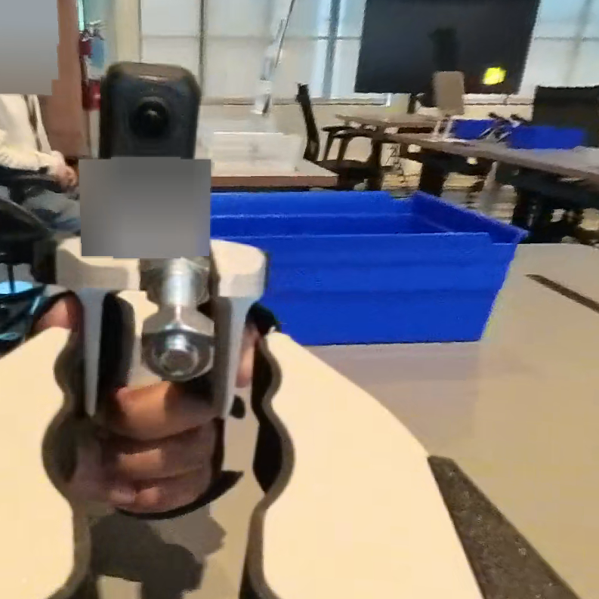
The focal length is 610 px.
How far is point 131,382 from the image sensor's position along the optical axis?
0.752 ft

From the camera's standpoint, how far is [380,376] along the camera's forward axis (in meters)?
0.513

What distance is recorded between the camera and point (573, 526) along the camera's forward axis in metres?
0.352

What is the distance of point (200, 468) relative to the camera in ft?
0.809

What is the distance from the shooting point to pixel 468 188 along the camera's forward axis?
518.6cm

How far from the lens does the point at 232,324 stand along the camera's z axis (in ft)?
0.631

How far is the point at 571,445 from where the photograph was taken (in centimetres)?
44.0

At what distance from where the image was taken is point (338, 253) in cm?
52.6
